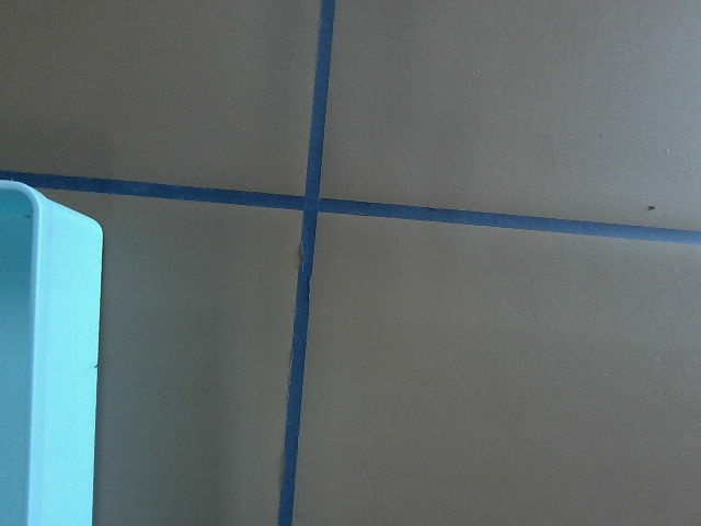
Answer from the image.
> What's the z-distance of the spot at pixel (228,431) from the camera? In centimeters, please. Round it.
36 centimeters
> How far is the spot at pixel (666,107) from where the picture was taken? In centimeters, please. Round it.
39 centimeters
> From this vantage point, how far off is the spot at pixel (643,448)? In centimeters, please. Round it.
38 centimeters
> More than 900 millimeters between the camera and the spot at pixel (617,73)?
no
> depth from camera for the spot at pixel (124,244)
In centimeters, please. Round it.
35 centimeters
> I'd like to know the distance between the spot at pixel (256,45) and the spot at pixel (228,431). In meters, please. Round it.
0.28 meters
